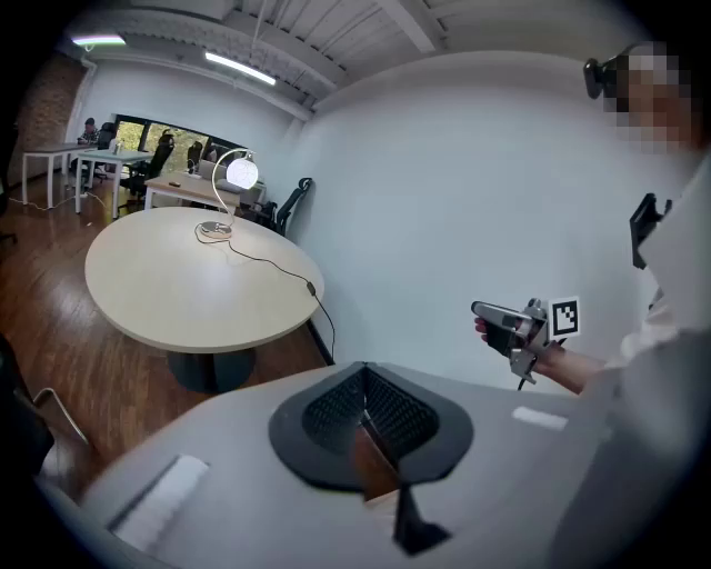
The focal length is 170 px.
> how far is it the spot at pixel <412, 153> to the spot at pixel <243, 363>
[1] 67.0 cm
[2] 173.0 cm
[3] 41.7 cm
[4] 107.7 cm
2
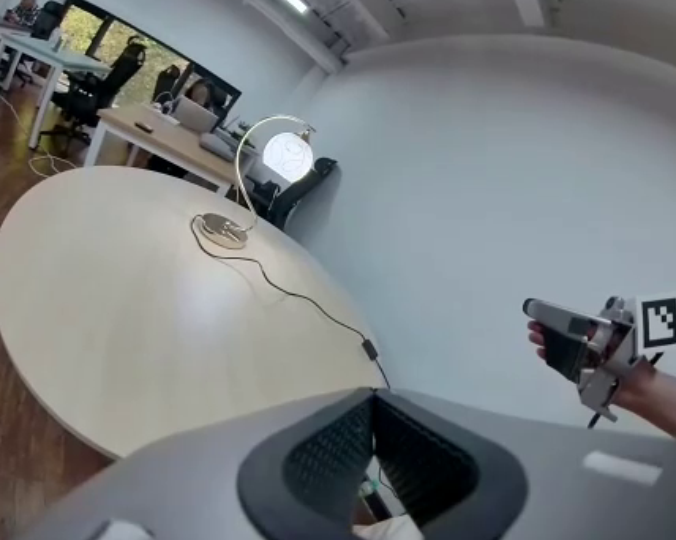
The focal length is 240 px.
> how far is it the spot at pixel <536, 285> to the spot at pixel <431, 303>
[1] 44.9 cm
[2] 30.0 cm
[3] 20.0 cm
1
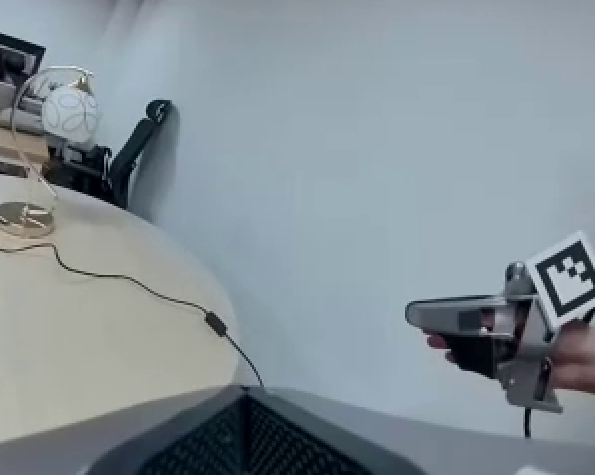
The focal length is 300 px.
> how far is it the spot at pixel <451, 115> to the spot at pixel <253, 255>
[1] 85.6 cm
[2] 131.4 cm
1
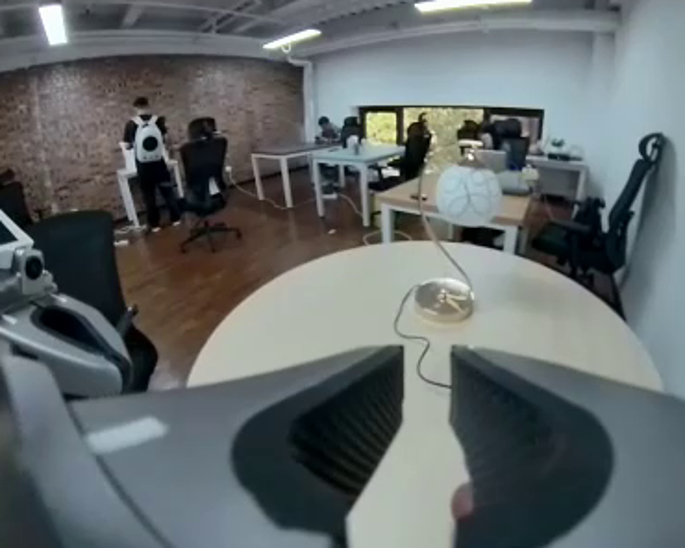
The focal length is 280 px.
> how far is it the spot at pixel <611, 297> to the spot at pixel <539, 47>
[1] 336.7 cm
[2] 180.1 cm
1
